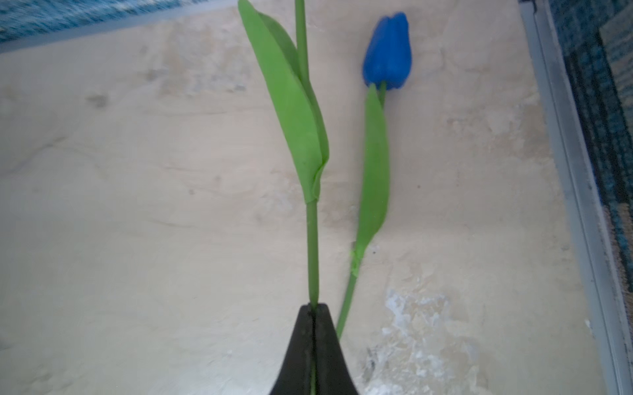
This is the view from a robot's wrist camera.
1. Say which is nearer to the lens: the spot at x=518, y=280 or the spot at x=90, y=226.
spot at x=518, y=280
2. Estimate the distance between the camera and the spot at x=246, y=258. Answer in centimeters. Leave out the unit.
17.4
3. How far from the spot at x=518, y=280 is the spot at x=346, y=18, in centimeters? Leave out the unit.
22.7
